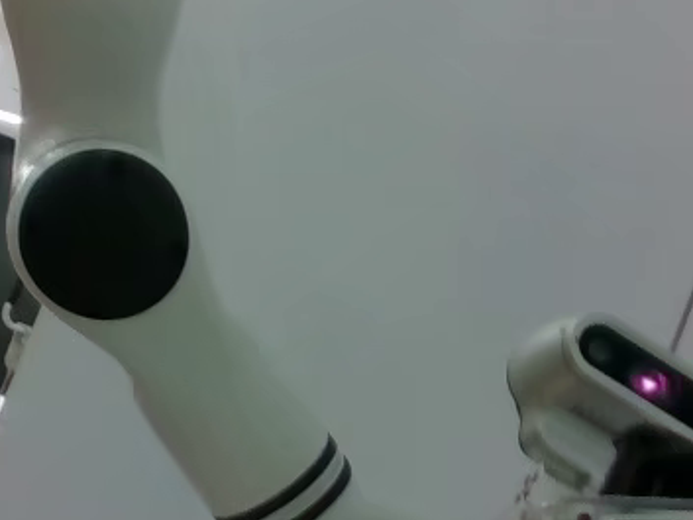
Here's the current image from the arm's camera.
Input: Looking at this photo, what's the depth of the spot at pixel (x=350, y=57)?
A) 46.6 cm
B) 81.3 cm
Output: B
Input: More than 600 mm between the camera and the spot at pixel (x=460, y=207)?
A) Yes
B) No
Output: A
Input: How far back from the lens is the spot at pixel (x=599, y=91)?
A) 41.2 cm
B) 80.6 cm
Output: B
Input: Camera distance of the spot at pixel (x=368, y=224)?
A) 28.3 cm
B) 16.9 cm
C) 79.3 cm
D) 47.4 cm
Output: C
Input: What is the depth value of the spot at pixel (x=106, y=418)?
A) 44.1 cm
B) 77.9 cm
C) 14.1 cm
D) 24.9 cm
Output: B
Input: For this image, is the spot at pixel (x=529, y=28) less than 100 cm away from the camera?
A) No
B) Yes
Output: B
